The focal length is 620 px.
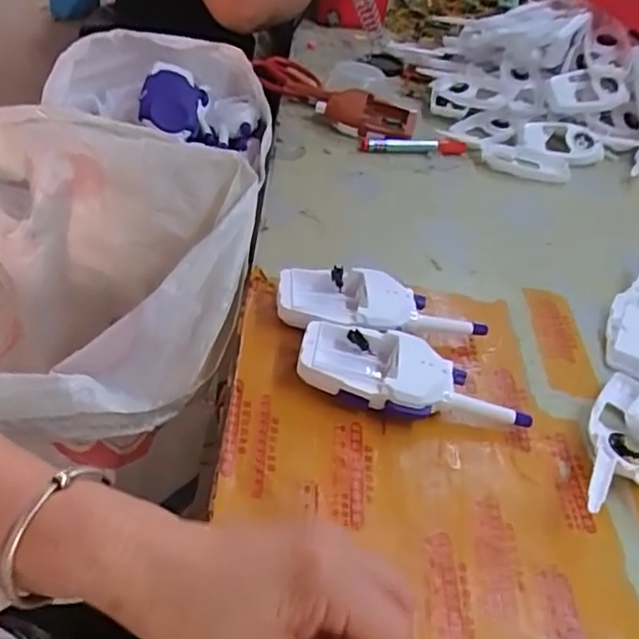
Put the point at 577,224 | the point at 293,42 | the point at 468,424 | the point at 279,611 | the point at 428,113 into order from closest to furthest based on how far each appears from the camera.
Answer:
1. the point at 279,611
2. the point at 468,424
3. the point at 577,224
4. the point at 428,113
5. the point at 293,42

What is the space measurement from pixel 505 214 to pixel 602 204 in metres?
0.117

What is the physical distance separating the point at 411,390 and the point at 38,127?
1.348 ft

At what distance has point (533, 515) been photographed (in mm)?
397

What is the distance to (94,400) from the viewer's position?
45.4 cm

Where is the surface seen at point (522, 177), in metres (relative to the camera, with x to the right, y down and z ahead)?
(0.250, -0.175, 0.760)

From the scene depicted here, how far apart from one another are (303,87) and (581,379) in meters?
0.508

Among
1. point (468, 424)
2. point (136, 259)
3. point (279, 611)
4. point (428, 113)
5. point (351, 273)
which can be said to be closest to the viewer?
point (279, 611)

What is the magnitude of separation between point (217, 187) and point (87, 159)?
11.9cm

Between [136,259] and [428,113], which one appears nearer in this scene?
[136,259]

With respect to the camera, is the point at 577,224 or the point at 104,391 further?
the point at 577,224

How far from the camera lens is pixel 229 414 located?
0.417 m

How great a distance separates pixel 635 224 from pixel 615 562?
0.460m

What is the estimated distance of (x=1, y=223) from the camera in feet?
1.910

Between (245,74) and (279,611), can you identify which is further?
(245,74)

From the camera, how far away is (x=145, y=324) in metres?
0.486

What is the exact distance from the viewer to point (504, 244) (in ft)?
2.341

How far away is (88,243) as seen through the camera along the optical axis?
0.585m

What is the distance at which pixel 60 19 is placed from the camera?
2505 millimetres

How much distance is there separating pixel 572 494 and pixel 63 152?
0.503 metres

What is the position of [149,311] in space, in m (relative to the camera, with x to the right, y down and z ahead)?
(-0.134, -0.006, 0.486)

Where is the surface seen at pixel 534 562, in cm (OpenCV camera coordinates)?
(13.0, 14.7, 37.3)

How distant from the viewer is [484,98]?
826 mm
